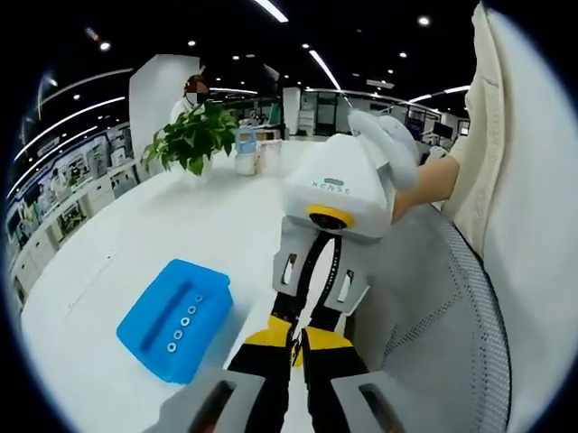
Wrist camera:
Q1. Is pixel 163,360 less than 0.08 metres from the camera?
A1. no

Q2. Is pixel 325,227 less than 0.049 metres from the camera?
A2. no

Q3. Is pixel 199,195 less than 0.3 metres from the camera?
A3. no

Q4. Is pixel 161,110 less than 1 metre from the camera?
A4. no

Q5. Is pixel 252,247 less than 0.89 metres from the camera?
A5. yes

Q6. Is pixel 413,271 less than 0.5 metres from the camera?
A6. yes

